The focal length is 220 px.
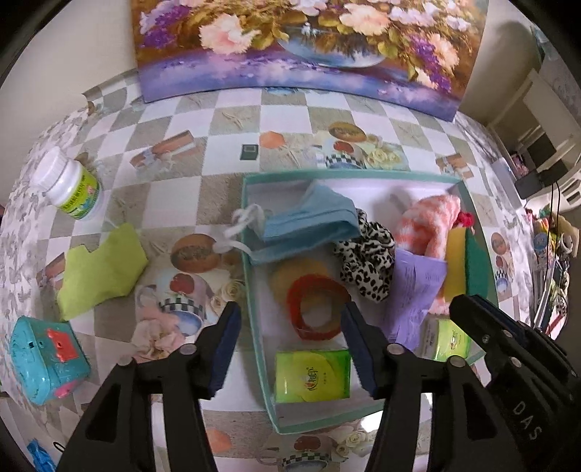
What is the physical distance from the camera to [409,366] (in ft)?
0.21

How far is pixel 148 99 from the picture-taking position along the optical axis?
0.846 feet

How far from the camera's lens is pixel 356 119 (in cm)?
27.8

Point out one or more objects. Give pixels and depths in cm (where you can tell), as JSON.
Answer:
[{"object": "tray", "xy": [261, 369], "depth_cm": 15.9}, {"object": "red tape ring", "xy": [315, 309]}]

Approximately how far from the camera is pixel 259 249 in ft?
0.61

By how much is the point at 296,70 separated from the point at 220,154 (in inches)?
7.42

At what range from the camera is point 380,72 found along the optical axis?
25.8 centimetres

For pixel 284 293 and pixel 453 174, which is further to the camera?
pixel 453 174

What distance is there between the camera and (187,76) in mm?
244

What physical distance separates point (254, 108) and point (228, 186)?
0.14 meters

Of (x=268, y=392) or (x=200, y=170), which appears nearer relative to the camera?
(x=268, y=392)

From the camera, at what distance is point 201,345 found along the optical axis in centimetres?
7.8

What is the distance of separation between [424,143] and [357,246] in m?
0.24

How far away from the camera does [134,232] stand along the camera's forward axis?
203 mm

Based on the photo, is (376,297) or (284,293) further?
(284,293)

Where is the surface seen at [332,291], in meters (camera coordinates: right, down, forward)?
(0.038, 0.036, 0.189)

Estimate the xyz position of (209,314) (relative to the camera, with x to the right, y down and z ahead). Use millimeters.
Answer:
(-74, 60, 191)

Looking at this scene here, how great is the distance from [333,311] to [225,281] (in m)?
0.10
